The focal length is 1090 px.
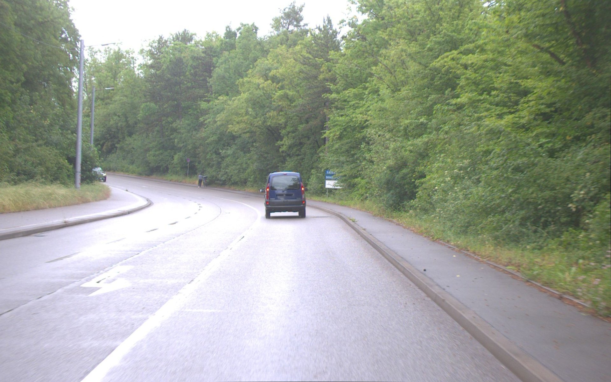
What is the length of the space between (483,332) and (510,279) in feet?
17.6

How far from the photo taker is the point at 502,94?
28.2m

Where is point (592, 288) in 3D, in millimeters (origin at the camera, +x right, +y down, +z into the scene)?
(3329, 1161, 12567)

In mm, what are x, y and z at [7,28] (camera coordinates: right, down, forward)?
(-13239, -7051, 48766)

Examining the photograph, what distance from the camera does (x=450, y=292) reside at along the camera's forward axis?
13.5m

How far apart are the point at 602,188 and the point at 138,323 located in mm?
9927

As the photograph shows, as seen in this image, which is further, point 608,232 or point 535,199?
point 535,199

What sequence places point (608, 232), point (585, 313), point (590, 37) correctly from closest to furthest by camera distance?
point (585, 313), point (608, 232), point (590, 37)

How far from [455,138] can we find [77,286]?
21005 millimetres

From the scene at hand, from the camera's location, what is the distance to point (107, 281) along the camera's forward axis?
638 inches

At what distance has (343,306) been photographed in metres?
13.1

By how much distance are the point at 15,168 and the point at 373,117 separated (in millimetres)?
17708

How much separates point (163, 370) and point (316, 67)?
67.1 metres

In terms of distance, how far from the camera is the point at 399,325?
11360 millimetres

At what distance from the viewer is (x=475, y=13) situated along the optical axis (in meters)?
40.4

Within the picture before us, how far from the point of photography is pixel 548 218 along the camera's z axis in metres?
20.5

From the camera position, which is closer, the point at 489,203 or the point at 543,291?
the point at 543,291

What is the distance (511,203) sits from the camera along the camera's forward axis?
71.3 feet

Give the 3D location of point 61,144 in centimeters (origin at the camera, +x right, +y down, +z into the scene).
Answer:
(-1415, -247, 6387)

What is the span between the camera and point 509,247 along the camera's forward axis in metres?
20.4

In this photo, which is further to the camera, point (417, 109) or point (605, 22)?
point (417, 109)

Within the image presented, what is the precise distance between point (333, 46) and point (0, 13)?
1208 inches

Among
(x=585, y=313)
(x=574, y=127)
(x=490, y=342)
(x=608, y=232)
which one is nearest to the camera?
(x=490, y=342)
